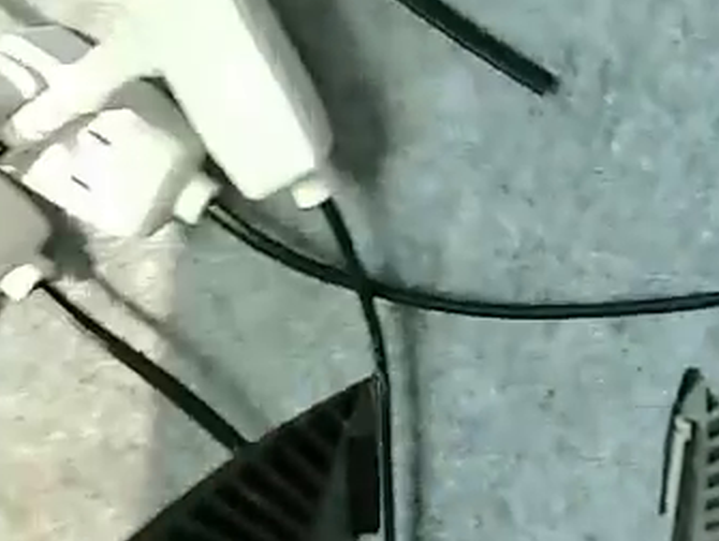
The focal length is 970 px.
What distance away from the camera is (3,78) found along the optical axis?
8.34 inches

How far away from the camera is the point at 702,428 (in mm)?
111

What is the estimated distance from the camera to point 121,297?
25.0 centimetres

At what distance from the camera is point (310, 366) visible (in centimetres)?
24.2

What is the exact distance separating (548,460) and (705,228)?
6.9cm

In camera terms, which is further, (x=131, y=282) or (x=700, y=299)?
(x=131, y=282)

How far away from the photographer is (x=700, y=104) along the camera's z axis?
0.20 m

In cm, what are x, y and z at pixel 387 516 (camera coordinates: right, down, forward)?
(0.7, 6.4, 25.1)

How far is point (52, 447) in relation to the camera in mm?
276

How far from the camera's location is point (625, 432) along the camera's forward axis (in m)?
0.23

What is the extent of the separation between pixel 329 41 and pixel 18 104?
0.07 meters

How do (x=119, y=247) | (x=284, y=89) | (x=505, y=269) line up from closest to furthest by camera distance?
(x=284, y=89), (x=505, y=269), (x=119, y=247)

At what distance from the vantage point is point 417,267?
225mm

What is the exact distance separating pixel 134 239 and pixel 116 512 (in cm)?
8.2

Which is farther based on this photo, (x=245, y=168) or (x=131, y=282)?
(x=131, y=282)

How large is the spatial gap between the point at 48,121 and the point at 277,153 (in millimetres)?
51

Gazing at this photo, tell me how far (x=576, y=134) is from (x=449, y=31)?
35 millimetres

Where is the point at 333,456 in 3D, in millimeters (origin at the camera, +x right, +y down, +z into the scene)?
(-3, 22, 114)

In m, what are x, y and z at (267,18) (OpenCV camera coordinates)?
(-0.019, -0.051, 0.198)

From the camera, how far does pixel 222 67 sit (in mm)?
195

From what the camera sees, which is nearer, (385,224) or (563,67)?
(563,67)

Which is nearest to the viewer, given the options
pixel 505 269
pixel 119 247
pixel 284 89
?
pixel 284 89

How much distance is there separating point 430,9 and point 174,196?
72 mm
